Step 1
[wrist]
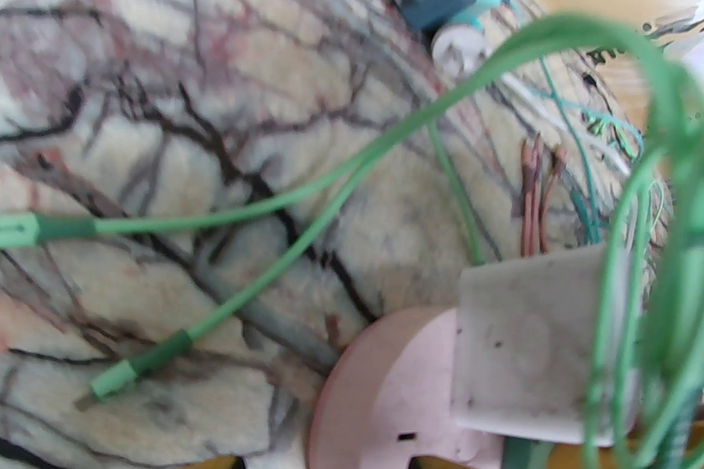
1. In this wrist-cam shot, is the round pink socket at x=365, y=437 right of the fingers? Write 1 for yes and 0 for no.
1
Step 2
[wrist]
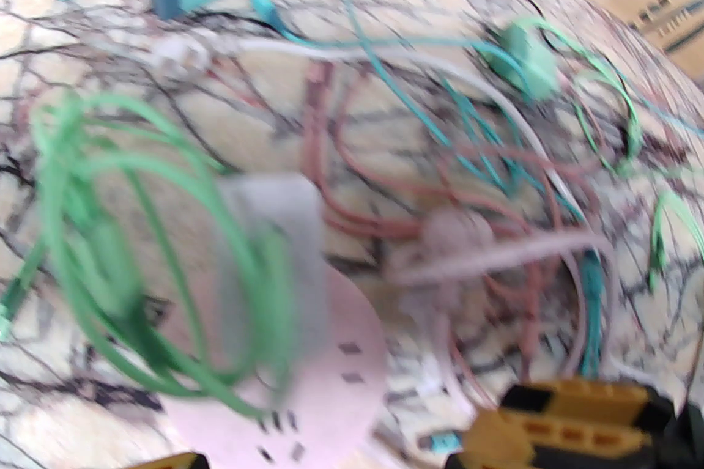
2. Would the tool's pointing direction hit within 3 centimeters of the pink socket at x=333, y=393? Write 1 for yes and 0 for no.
0
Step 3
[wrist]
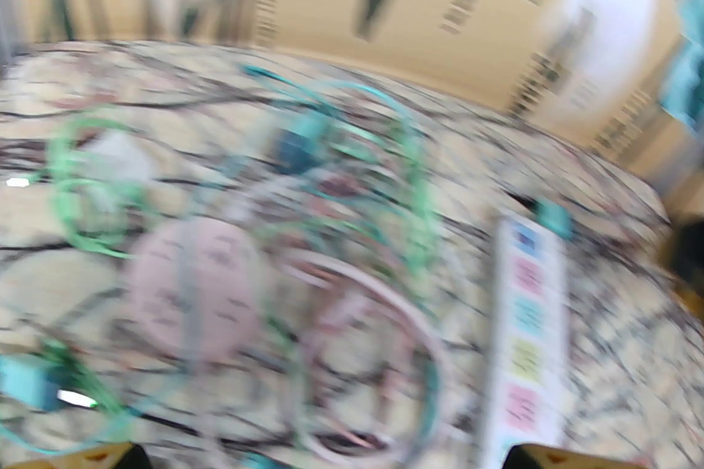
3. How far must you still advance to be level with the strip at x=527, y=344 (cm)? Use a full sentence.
For the fingertips to be even with the strip at x=527, y=344, the arm must advance 17.8 centimeters.
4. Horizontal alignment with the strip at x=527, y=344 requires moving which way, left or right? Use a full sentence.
The strip at x=527, y=344 lies to the gripper's right.
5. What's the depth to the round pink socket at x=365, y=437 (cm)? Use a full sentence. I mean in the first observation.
The round pink socket at x=365, y=437 has a depth from the camera of 10.5 centimeters.
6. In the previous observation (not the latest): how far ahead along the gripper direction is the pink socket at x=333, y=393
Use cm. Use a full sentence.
Along the tool axis, the pink socket at x=333, y=393 sits beyond the tool tip by 6.5 centimeters.
